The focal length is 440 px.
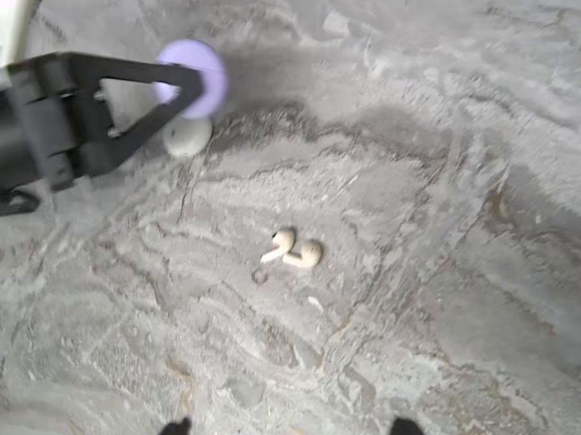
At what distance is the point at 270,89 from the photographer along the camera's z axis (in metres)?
0.406

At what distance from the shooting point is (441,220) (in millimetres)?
310

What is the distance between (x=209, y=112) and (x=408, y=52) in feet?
0.606

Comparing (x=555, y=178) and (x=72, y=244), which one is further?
(x=72, y=244)

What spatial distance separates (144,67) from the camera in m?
0.261

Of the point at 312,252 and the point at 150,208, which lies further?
the point at 150,208

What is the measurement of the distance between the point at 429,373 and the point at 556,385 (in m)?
0.070

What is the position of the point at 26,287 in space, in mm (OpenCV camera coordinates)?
(-259, 63, 426)

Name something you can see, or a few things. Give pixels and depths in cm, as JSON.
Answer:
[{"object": "white case", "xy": [188, 139], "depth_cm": 39.4}]

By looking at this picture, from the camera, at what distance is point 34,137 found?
228 millimetres

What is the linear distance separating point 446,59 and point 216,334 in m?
0.278

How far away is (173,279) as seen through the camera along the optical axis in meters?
0.370

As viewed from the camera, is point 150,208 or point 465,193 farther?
point 150,208

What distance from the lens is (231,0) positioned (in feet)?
1.539

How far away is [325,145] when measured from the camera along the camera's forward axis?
1.196ft

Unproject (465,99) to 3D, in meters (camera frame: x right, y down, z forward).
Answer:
(0.136, -0.087, 0.335)

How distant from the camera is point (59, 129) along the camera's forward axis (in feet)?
0.758

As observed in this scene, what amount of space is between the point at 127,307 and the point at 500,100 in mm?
341
